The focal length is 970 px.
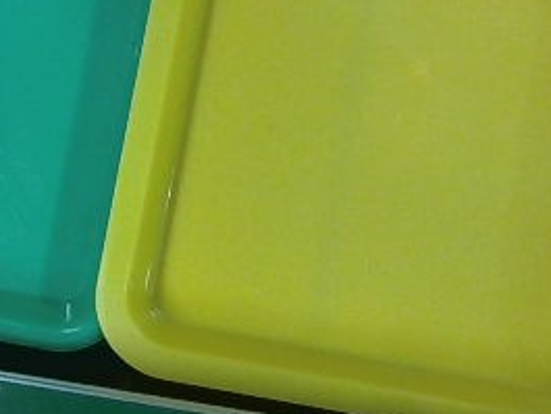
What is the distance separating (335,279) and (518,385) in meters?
0.10

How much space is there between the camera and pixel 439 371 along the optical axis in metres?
0.46

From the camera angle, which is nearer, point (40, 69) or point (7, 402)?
point (7, 402)

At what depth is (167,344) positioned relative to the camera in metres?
0.43

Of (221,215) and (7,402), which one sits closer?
(7,402)

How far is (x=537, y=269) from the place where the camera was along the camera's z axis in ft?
1.54

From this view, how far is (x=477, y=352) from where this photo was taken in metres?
0.47

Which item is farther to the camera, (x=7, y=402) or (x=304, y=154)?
(x=304, y=154)

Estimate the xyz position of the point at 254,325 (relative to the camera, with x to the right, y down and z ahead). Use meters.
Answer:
(-0.010, 0.056, 0.456)

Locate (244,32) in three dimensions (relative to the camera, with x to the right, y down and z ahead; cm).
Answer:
(-1.5, -8.4, 46.2)

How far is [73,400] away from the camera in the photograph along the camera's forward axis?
38.4cm

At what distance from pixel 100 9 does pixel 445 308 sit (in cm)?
21.7

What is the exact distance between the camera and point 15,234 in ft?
1.47

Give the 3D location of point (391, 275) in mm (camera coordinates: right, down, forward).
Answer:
(55, 32, 463)

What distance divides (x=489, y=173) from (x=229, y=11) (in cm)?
14.7

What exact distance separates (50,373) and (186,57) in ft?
0.52

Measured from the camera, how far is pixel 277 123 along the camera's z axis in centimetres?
46.2

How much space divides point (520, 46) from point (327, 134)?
103 mm

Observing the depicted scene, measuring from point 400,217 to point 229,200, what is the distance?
8.2cm

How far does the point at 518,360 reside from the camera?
1.531 ft

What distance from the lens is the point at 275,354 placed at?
1.449 feet
